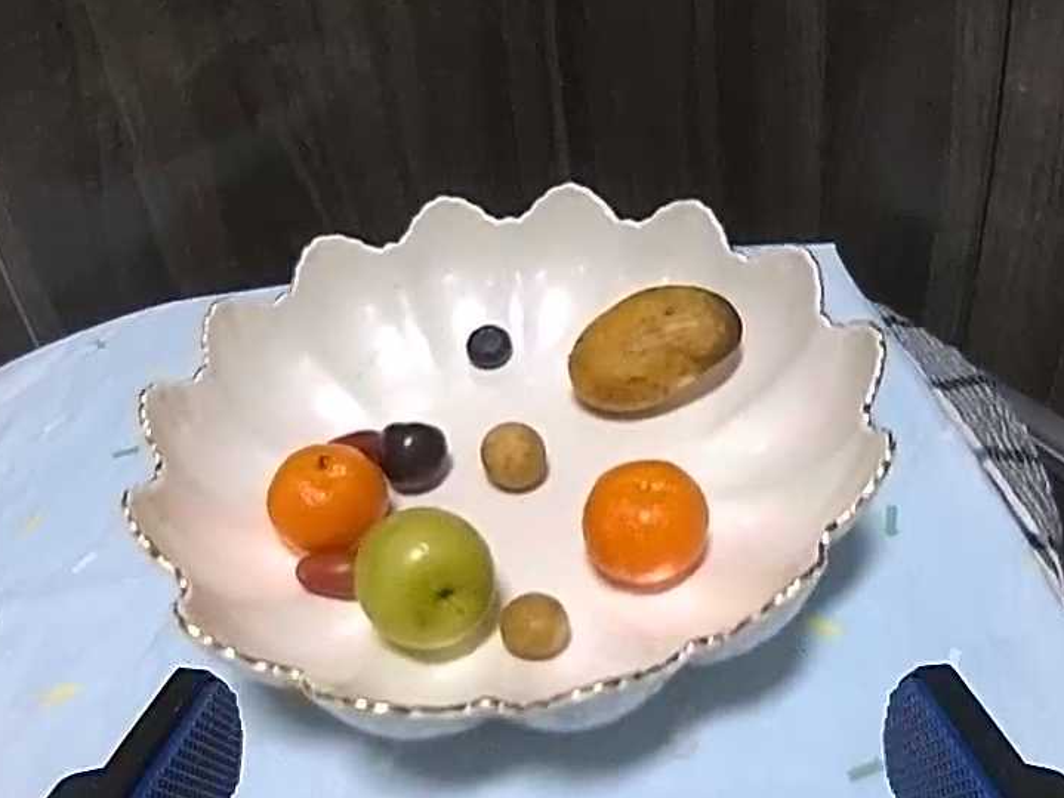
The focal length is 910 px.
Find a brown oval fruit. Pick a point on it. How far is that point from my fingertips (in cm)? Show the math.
Where the fingertips would meet: at (570, 673), depth ≈ 12.9 cm
Brown oval fruit: at (656, 348), depth ≈ 37.8 cm
Ahead = object depth - fingertip depth = 37.8 - 12.9 = 24.9 cm
Right of the fingertips ≈ 3.8 cm
Down from the fingertips ≈ -6.7 cm
Total distance = √(ahead² + right² + down²) = √(24.9² + 3.8² + (-6.7)²) = 26.1 cm
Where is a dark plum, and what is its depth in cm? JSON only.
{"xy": [412, 452], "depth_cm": 36.6}
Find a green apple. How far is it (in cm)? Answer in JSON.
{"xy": [423, 585], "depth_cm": 29.3}
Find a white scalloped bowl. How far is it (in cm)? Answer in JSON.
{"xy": [786, 323], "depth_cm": 37.5}
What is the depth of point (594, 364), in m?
0.384
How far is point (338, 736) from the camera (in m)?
0.297
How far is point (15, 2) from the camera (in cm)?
43.1
